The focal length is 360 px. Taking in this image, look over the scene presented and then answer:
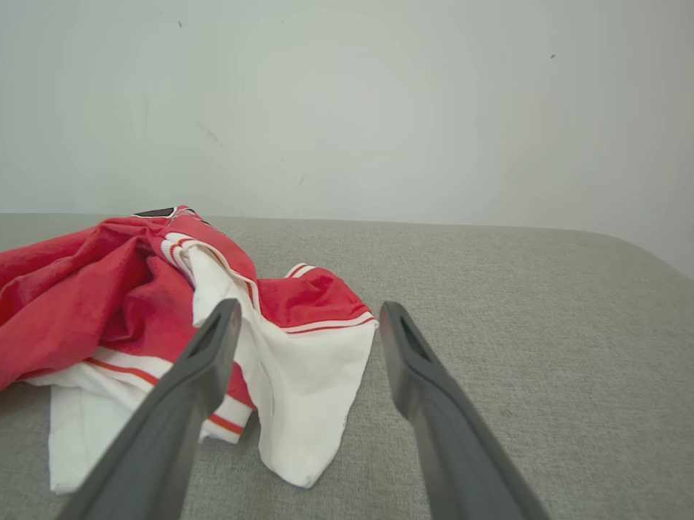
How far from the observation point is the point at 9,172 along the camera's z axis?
0.648 meters

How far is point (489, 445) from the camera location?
6.6cm

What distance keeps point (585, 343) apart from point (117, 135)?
730 millimetres

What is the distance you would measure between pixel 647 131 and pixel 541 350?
1.735 ft

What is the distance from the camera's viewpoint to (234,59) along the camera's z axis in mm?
542

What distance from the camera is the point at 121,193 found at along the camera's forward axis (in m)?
0.658

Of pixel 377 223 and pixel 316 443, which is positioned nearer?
pixel 316 443

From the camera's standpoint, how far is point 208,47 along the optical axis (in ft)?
1.749

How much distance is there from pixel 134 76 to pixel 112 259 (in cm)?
53.4

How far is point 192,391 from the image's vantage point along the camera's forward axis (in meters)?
0.072

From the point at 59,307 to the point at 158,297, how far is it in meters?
0.054

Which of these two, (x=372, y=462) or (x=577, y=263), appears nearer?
(x=372, y=462)

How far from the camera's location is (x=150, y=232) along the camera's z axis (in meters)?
0.189

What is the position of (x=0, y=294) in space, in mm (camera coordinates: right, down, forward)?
(-202, 20, 186)

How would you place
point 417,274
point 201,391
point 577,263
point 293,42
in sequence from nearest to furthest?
point 201,391 < point 417,274 < point 577,263 < point 293,42

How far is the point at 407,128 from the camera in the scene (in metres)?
0.588

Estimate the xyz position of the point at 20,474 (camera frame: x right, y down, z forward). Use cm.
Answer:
(-17.1, 11.3, 16.6)

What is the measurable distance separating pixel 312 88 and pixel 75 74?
16.04 inches

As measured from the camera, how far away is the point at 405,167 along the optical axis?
24.41 inches

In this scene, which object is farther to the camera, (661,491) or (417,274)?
(417,274)

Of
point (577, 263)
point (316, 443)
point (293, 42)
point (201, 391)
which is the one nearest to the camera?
point (201, 391)

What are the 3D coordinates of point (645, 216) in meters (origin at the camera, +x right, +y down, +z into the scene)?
(0.511, -0.075, 0.646)

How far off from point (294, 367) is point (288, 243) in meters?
0.194
